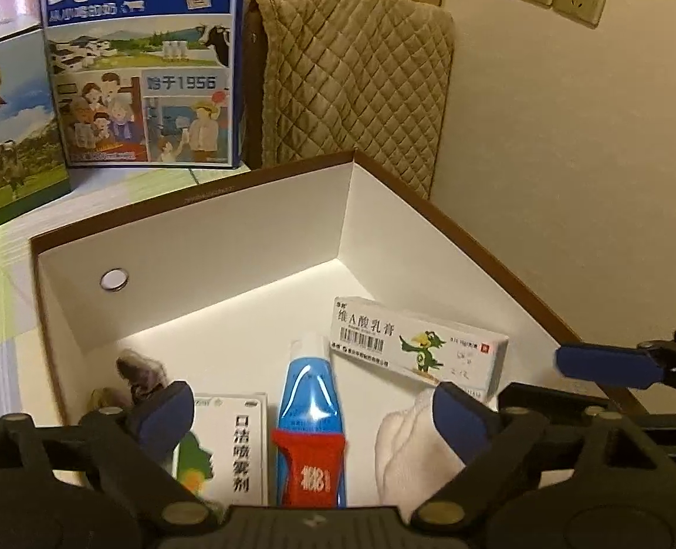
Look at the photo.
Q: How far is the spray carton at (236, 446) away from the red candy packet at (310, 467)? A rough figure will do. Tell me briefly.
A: About 4 centimeters apart.
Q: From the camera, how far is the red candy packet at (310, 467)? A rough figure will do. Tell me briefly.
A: About 23 centimeters.
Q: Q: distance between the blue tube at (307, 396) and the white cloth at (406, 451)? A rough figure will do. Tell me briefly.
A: It's about 7 centimeters.
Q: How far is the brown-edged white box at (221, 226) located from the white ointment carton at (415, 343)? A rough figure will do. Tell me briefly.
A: Roughly 15 centimeters.
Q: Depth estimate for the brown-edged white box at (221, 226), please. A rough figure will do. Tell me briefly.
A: I'd estimate 29 centimeters.
